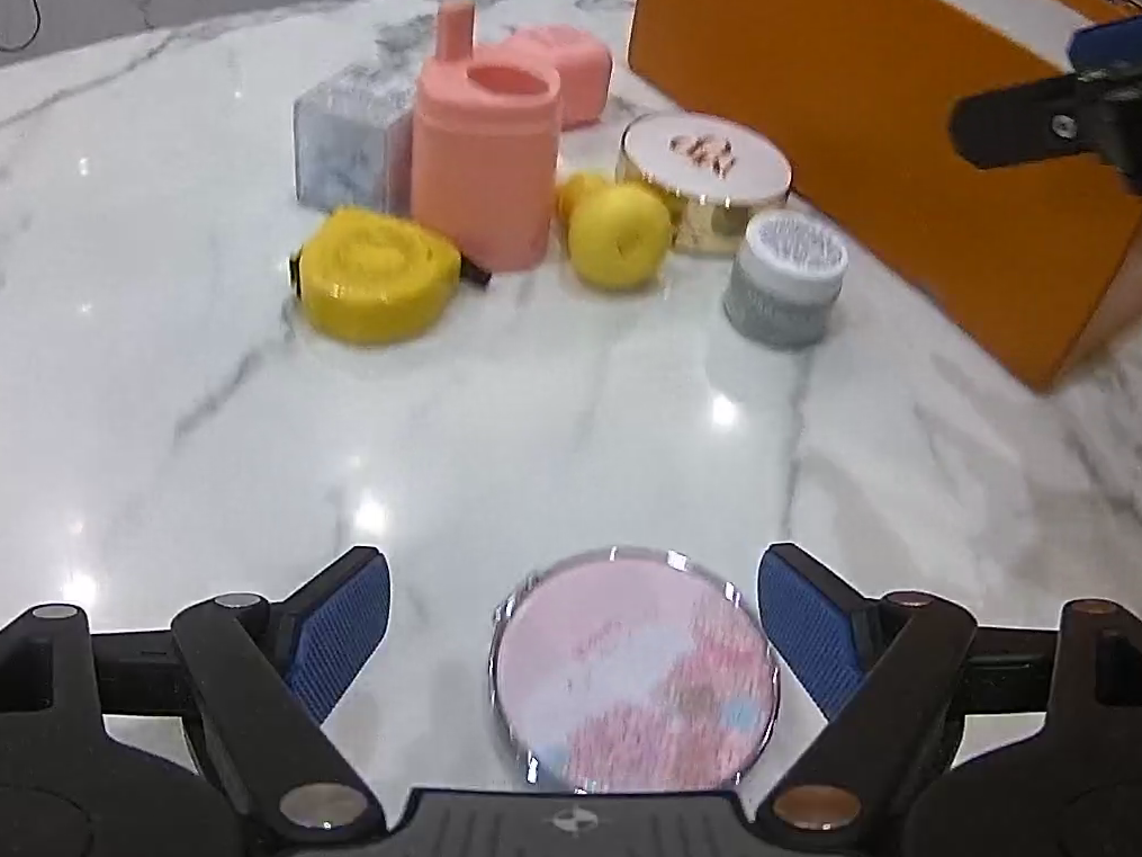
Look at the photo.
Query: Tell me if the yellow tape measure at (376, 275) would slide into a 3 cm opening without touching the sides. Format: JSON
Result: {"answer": false}
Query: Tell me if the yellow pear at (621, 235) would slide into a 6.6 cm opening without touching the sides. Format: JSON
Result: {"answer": true}
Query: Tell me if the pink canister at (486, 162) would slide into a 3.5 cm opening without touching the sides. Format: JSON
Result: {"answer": false}
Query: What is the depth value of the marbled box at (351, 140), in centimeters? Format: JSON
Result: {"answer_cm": 28.6}
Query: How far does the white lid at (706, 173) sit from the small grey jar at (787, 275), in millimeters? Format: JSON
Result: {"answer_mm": 66}
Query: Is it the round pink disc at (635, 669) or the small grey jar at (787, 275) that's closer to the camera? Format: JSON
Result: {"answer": "round pink disc"}
